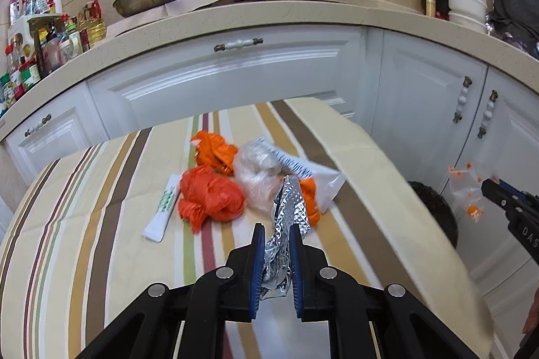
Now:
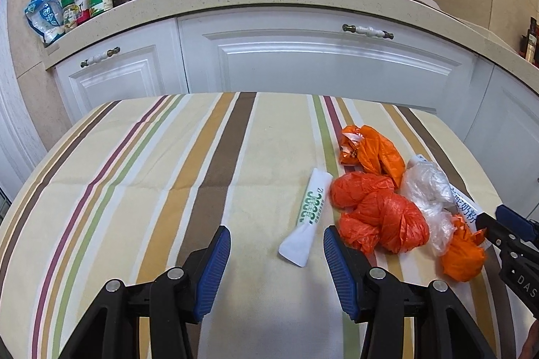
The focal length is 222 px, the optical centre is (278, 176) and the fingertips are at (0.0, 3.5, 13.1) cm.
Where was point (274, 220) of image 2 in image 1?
[147, 216]
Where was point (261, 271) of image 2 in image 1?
[135, 249]
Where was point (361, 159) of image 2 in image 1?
[201, 157]
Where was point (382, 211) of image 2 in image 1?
[195, 190]
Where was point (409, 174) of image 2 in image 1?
[236, 156]
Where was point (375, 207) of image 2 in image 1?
[193, 188]
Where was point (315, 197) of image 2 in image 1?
[168, 193]
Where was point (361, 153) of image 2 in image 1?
[201, 152]
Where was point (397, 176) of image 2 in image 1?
[229, 161]
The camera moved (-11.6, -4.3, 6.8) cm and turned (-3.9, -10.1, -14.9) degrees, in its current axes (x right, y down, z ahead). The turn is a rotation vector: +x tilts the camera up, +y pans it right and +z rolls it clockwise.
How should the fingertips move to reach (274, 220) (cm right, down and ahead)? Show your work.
In image 1: (147, 216)
Lens distortion: too large to triangulate
Estimated depth ~ 18.4 cm
Right of the camera = (x - centre x) * depth / focal length = (274 - 278) * 18.4 / 222 = -0.3 cm
Down from the camera = (y - centre y) * depth / focal length = (220 - 176) * 18.4 / 222 = 3.6 cm
From the fingertips = (right, down, depth) - fingertips = (-0.3, 3.6, 18.4) - (0.0, 3.5, 13.1) = (-0.3, 0.1, 5.3) cm
Is that point where the fingertips would close? no
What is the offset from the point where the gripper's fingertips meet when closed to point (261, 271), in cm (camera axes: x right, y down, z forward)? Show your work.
In image 1: (135, 249)
Lens distortion: too large to triangulate
Estimated depth ~ 15.1 cm
Right of the camera ~ -1.2 cm
Down from the camera ~ 6.9 cm
From the fingertips = (right, down, depth) - fingertips = (-1.2, 6.9, 15.1) - (0.0, 3.5, 13.1) = (-1.2, 3.4, 2.0) cm
Is that point where the fingertips would close? no
